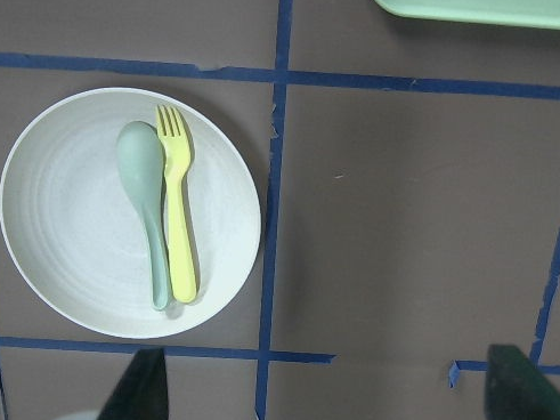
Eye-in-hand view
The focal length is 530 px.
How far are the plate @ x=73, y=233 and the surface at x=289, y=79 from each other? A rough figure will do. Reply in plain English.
Taking depth into account, the plate @ x=73, y=233 and the surface at x=289, y=79 are 8 inches apart.
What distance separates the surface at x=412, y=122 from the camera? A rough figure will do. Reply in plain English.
The range from the camera to the surface at x=412, y=122 is 16 inches.
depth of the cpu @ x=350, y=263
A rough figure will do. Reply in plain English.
I don't see any cpu in this image.
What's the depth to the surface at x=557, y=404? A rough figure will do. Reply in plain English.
The distance between the lens and the surface at x=557, y=404 is 4 inches.
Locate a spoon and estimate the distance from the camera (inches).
x=146, y=192, 16 inches
